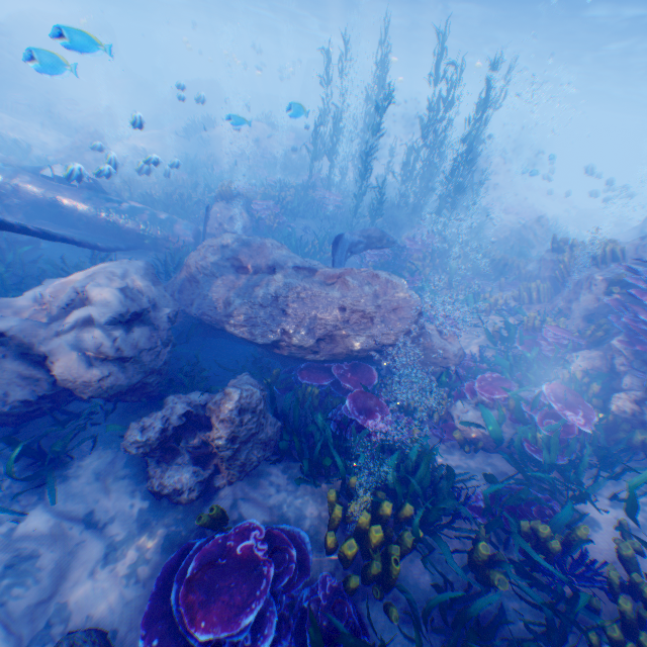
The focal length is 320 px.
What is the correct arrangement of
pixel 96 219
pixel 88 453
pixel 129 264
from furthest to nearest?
pixel 96 219
pixel 129 264
pixel 88 453

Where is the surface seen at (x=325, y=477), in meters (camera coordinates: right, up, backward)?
(0.02, -2.46, -5.16)

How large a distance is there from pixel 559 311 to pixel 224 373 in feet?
29.9

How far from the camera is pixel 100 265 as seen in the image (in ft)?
19.6

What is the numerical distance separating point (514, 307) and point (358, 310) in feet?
20.0

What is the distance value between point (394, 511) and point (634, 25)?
108 feet

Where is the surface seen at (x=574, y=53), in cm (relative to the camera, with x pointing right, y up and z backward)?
(2182, 2348, -2809)

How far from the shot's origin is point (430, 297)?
11070 millimetres

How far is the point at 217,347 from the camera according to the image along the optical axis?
8.06m

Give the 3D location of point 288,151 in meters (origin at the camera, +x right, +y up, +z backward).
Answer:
(-2.77, 13.71, -25.73)

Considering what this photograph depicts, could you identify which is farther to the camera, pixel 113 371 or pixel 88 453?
pixel 88 453

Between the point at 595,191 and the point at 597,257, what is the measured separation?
51.6 feet

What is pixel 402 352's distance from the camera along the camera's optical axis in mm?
7266

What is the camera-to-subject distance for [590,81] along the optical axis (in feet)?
119

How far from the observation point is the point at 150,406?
19.6 ft

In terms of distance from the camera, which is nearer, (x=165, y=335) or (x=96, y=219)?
(x=165, y=335)

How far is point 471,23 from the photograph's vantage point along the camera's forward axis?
25.9m

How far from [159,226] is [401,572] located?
11249 millimetres

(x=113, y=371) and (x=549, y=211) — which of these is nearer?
(x=113, y=371)

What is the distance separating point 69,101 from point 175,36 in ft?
185

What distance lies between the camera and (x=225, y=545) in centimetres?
378

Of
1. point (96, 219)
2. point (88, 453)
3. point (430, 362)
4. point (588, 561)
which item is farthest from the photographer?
point (96, 219)

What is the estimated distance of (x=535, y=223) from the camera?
18.4m
